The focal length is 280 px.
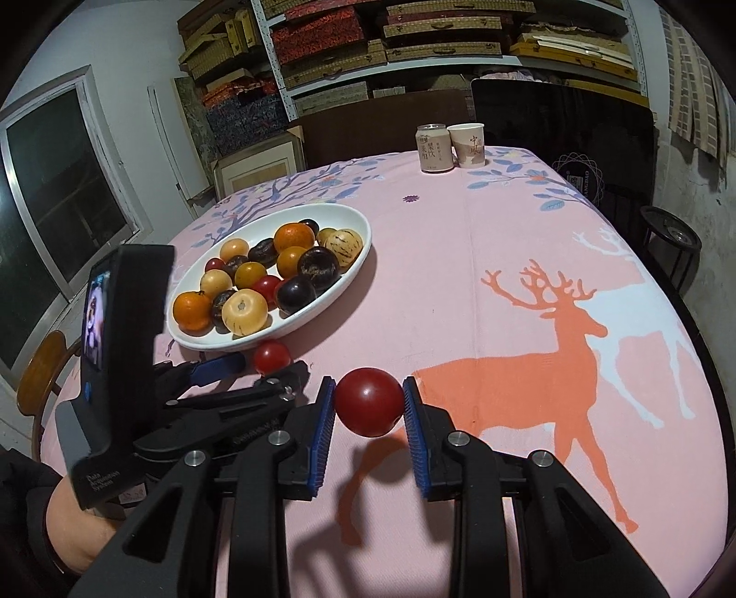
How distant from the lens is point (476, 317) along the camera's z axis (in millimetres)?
214

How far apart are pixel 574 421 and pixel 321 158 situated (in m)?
1.497

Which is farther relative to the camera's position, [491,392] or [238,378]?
[238,378]

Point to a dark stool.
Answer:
[671,234]

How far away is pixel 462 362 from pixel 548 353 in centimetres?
6.5

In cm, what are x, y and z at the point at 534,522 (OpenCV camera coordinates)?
(4.2, 5.3, 4.8)

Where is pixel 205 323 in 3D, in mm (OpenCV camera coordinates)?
(-171, 10, 259)

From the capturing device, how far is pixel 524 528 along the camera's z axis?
2.07 inches

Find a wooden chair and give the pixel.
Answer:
(46, 363)

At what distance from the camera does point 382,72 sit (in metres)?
0.964

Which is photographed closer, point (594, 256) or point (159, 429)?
point (159, 429)

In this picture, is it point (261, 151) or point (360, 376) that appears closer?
point (360, 376)

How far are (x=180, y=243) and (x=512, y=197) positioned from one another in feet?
2.185

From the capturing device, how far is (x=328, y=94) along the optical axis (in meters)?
1.107

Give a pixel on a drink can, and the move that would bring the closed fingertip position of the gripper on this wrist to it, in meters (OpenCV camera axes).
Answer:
[432,147], offset (0.112, -0.336, 0.310)

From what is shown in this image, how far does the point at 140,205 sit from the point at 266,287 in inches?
58.33

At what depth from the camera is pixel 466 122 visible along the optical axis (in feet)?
3.384

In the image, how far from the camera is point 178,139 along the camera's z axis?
3.751 ft

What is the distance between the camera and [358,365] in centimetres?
20.8

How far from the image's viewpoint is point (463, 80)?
95.4 cm

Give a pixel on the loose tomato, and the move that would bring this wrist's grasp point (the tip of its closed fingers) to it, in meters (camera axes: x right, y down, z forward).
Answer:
(272,356), offset (-0.075, -0.004, 0.076)

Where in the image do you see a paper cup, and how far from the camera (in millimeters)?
(468,145), 428 millimeters
